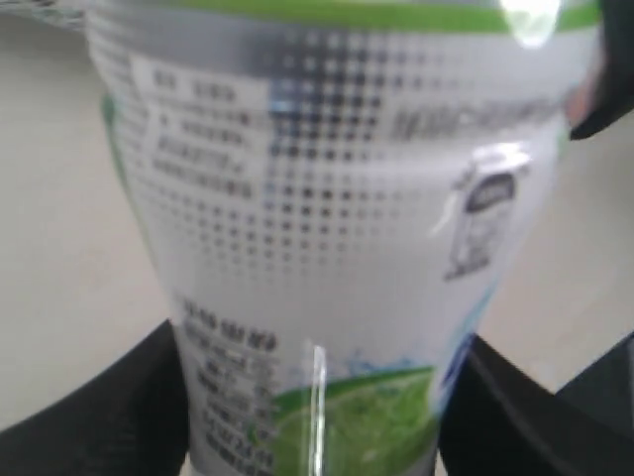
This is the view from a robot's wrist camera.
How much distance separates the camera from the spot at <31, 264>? 25.3 cm.
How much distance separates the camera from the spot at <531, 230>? 38.9 cm.
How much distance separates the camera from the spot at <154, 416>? 8.5 cm.
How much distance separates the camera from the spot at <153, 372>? 8.6 cm.
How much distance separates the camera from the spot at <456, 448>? 9.7 cm.
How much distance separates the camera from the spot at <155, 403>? 8.5 cm.
